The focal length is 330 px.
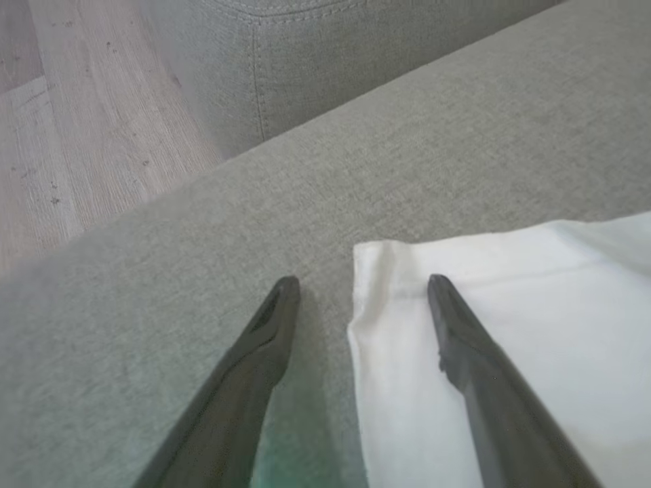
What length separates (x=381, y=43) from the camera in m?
0.242

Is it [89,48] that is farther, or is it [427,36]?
[89,48]

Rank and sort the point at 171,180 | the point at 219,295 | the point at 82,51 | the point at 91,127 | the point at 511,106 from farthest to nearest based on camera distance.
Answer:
the point at 82,51
the point at 91,127
the point at 171,180
the point at 511,106
the point at 219,295

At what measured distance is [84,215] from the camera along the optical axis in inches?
22.40

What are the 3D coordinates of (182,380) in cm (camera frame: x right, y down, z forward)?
(-4.0, 3.9, 9.6)

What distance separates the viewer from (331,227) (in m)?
0.116

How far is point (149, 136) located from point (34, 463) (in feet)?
2.049

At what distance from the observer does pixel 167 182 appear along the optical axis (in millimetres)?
576

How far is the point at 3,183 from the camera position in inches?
24.29

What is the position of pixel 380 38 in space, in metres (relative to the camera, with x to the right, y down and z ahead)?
(0.040, -0.149, 0.241)

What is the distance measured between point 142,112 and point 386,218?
67.9cm

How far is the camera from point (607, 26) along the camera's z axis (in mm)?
149

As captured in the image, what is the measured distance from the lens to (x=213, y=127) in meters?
0.317

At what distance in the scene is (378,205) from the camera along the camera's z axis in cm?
11.7

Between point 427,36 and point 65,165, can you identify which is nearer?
point 427,36

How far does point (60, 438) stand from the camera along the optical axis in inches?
3.76

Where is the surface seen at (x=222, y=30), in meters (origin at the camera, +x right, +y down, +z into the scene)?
(-0.072, -0.150, 0.243)

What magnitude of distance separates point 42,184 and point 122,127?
164 millimetres

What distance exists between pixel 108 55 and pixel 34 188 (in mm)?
314

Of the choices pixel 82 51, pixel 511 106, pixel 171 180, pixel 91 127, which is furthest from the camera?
pixel 82 51

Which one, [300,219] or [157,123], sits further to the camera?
[157,123]

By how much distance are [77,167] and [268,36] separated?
21.40 inches

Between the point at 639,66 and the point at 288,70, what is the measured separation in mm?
202
